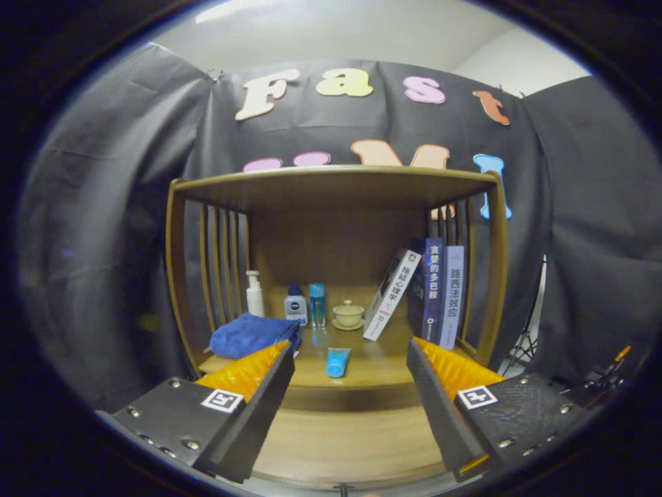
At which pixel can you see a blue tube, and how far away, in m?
[338, 361], 0.353 m

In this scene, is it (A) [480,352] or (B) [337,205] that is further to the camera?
(B) [337,205]

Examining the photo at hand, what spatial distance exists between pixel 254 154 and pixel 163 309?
71.7 centimetres

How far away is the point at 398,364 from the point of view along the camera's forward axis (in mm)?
363

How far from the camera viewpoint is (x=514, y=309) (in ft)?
2.249

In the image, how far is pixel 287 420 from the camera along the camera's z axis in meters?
0.312

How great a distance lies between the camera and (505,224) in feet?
0.911

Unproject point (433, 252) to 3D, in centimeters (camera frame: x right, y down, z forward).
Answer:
(20.1, 0.9, 41.4)

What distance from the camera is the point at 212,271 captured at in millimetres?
459

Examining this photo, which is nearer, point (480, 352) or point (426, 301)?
point (480, 352)

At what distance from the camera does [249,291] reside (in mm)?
554

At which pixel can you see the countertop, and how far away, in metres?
(375, 359), 0.393 metres

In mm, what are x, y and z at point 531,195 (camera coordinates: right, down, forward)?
(827, -276, 640)

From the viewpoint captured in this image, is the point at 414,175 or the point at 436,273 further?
the point at 436,273

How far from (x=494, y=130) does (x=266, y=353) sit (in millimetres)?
1169

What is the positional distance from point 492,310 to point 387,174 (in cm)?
30.0

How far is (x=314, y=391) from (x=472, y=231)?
1.452 feet

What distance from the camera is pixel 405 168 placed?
0.942ft

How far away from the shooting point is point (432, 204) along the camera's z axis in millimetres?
509
